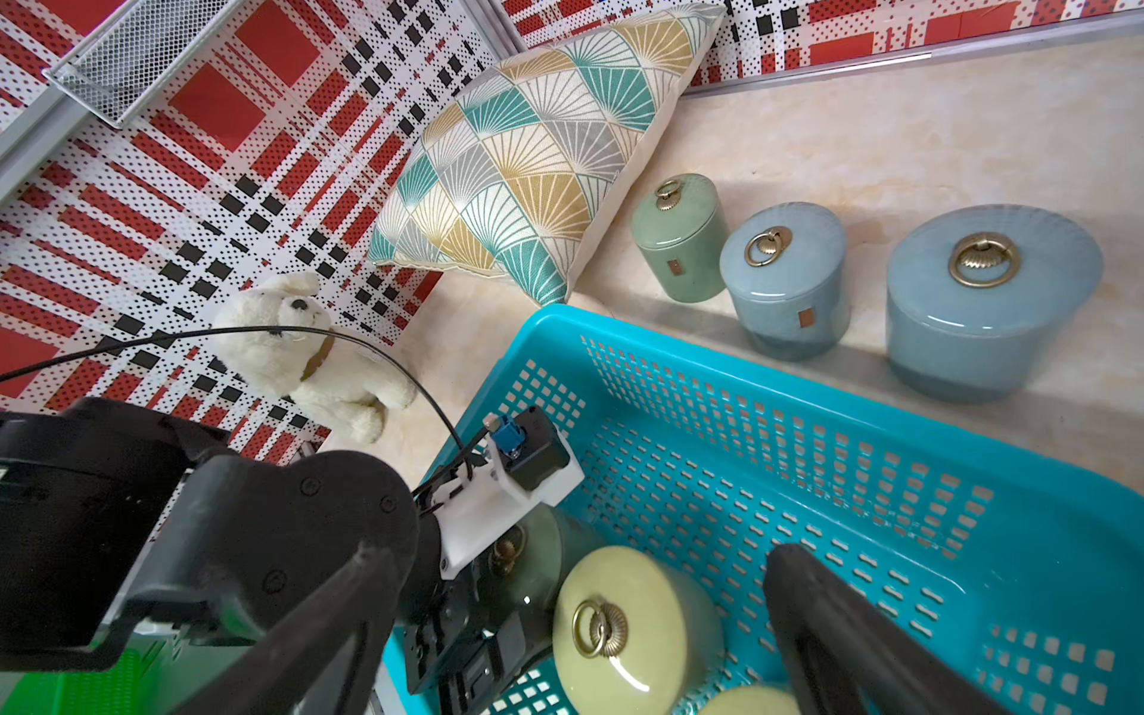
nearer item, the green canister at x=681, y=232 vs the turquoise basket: the turquoise basket
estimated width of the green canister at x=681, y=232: 7.7 centimeters
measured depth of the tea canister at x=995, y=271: 20.0 centimeters
